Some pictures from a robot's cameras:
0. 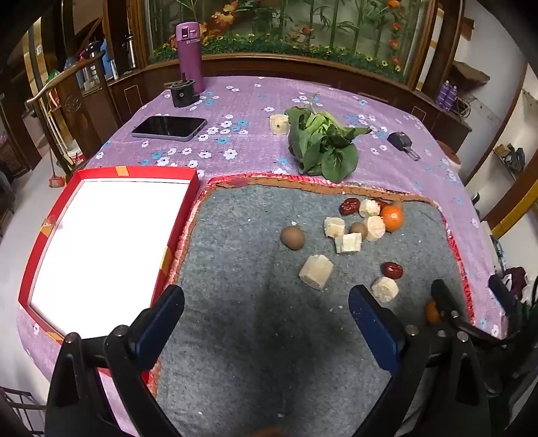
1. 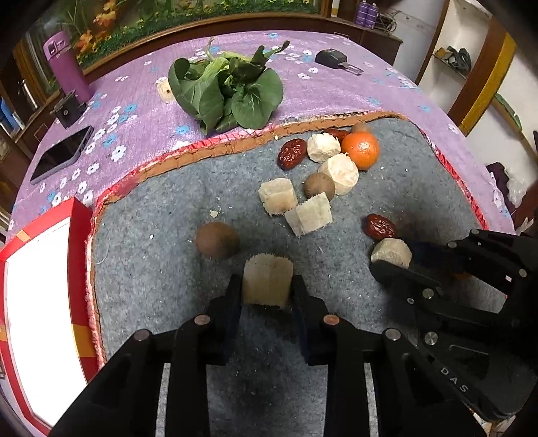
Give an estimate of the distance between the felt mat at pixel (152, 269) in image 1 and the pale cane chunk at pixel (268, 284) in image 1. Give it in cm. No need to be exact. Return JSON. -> {"result_cm": 9}
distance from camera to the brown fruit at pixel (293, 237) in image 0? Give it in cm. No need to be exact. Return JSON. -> {"result_cm": 21}
